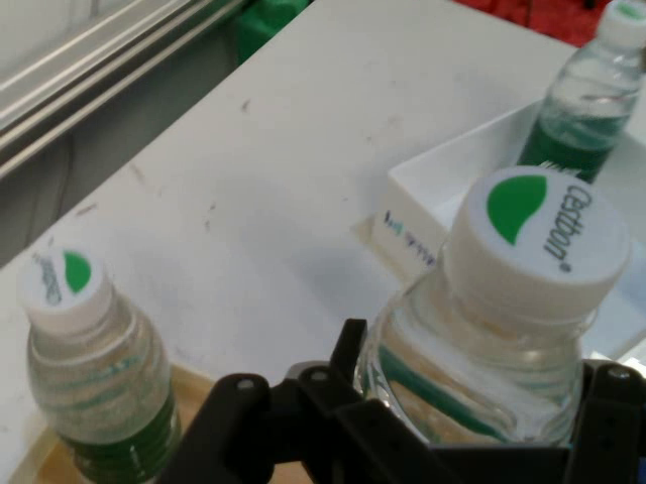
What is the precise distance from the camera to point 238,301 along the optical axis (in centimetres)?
45.7

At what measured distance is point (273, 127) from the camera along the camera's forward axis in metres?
0.588

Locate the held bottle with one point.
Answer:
[496, 334]

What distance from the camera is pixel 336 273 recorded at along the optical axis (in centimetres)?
48.1

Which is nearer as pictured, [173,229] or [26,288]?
[26,288]

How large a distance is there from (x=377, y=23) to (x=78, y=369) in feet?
1.909

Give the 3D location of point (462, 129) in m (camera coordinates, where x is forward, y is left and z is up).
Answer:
(0.606, -0.138, 0.111)

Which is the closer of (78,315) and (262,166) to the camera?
(78,315)

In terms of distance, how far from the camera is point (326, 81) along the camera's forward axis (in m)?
0.642

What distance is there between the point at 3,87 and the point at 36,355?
0.381 m

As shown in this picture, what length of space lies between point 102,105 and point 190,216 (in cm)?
18.2

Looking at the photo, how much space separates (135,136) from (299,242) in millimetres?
335

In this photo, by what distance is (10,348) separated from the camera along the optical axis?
422 millimetres

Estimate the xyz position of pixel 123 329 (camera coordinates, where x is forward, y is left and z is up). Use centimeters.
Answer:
(26.5, 8.6, -3.8)

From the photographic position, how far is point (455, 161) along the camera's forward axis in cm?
49.1

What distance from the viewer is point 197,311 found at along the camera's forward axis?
45.0cm

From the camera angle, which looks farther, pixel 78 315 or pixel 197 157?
pixel 197 157

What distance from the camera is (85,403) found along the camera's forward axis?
0.266 metres
